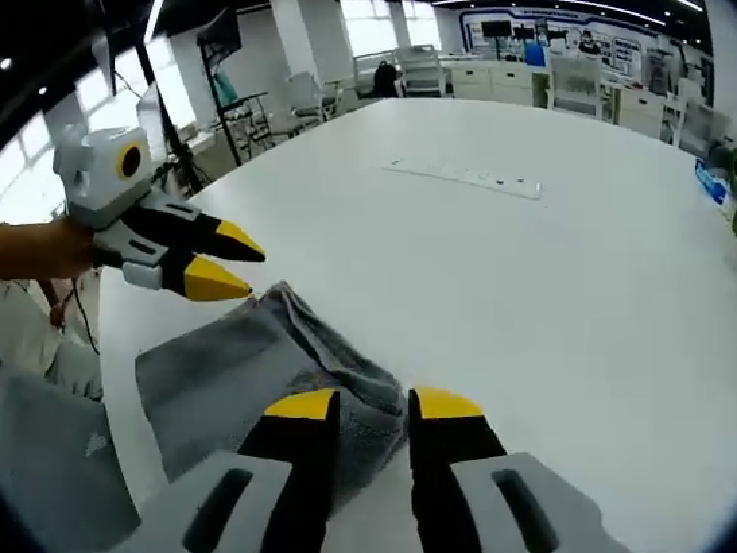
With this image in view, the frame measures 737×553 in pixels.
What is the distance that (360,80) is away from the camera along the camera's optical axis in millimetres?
2480

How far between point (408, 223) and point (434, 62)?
274.1 centimetres

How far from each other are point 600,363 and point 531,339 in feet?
0.219

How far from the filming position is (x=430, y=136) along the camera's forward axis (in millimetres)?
563

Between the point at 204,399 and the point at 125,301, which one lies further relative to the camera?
the point at 125,301

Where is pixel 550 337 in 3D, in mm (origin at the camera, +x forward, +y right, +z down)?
(193, 146, 51)

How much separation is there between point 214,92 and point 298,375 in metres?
2.019

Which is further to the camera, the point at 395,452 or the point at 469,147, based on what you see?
the point at 469,147

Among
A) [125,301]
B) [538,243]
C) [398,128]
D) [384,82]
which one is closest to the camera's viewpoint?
[538,243]

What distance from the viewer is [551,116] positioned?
58.9cm

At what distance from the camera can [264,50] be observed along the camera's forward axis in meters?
3.556

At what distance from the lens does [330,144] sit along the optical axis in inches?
25.78

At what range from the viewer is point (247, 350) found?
20.4 centimetres

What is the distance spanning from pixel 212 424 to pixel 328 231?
0.269 meters

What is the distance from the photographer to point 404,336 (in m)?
0.230

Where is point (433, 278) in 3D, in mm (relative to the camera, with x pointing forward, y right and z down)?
(268, 62, 2)

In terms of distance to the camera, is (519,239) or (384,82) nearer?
(519,239)

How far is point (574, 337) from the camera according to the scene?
18.5 centimetres

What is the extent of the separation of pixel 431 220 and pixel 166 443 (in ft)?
1.148

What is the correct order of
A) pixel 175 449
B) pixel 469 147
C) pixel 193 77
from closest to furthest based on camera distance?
pixel 175 449 → pixel 469 147 → pixel 193 77

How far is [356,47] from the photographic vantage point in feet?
13.367

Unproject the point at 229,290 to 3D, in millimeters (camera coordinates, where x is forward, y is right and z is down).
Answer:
(177, -94, 10)

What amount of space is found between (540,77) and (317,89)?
2.497 m
